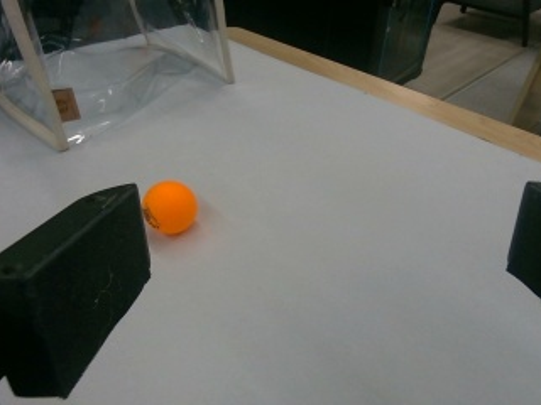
Operator: The ball at [169, 206] and the bag at [97, 68]: which one is nearer to the camera?
A: the ball
B: the bag
Robot: A
Operator: What's the front-to-back distance from the spot at pixel [49, 243] to the spot at pixel [474, 120], relative to the camera?
A: 39cm
B: 388cm
C: 180cm
D: 83cm
Robot: A
Operator: Pick the farther one: the spot at pixel [244, 56] or the spot at pixel [384, 27].
A: the spot at pixel [384, 27]
B: the spot at pixel [244, 56]
Robot: A
